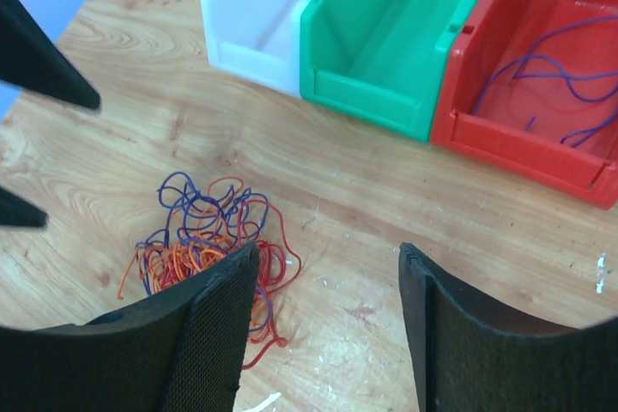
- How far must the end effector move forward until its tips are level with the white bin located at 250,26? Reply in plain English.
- 30.3 centimetres in the pointing direction.
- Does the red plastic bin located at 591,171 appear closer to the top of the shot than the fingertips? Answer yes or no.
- Yes.
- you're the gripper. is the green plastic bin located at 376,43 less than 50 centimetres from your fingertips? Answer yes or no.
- Yes
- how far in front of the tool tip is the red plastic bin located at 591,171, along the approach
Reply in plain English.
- Roughly 7.3 centimetres.
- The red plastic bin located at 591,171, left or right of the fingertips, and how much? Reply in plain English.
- My estimate is 15.1 centimetres to the right.
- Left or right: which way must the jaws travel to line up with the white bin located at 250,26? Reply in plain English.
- That's left.
